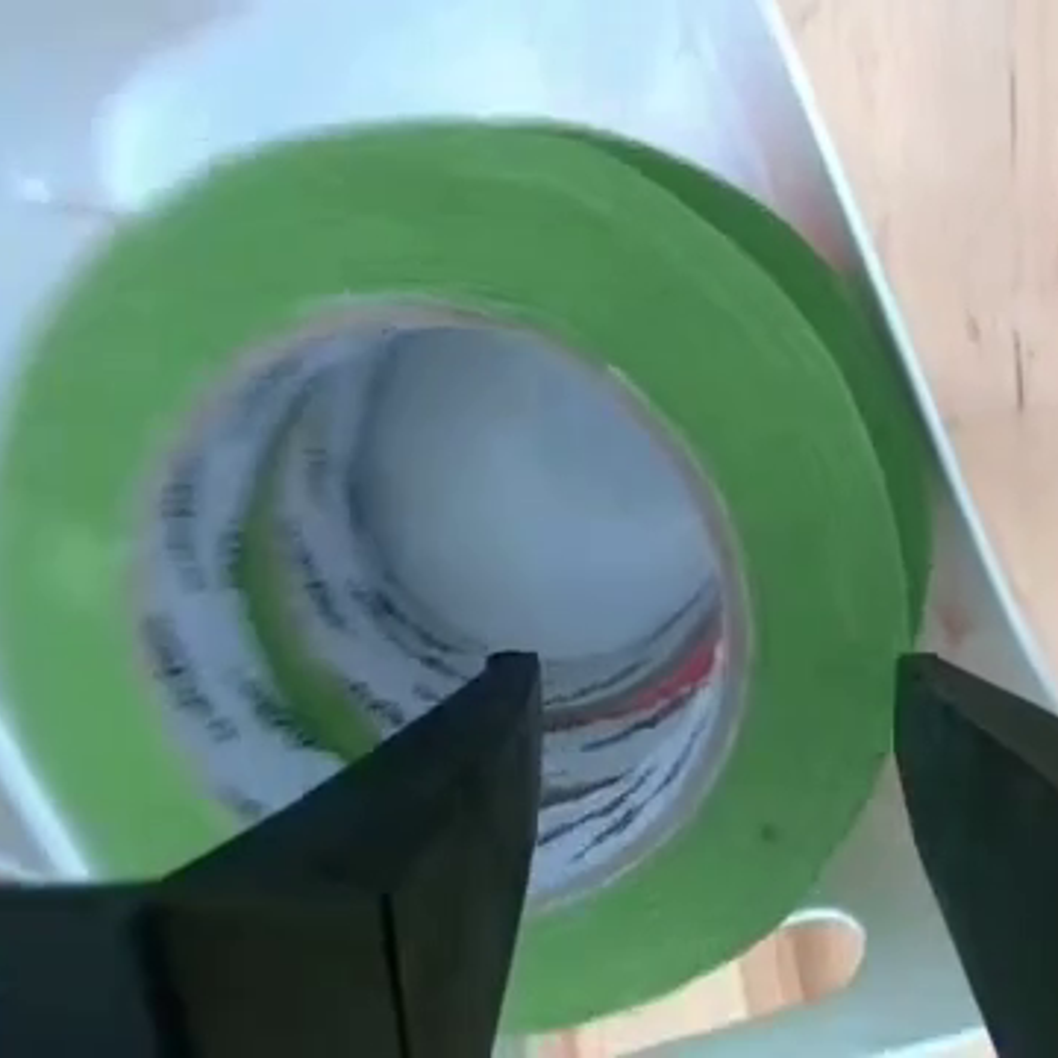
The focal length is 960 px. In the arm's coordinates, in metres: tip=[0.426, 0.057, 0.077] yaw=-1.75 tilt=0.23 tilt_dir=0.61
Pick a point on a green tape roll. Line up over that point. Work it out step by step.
Green tape roll: at (524, 230)
Spot straight below the gripper: (731, 688)
Offset right in the image ~ -0.023 m
Offset up in the image ~ 0.053 m
Image right, in the arm's axes = (cos(yaw), sin(yaw)) = (cos(-1.75), sin(-1.75)) = (-0.178, -0.984)
Image up, in the arm's axes = (-sin(yaw), cos(yaw)) = (0.984, -0.178)
Move = offset right * image right + offset up * image up = -0.023 * (-0.178, -0.984) + 0.053 * (0.984, -0.178) = (0.056, 0.013) m
Goal = tip + move = (0.426, 0.057) + (0.056, 0.013) = (0.482, 0.070) m
Distance to move = sqrt(0.056**2 + 0.013**2) = 0.057 m
Lined up before moving (within 0.02 m)? 0.057 >= 0.02, so no
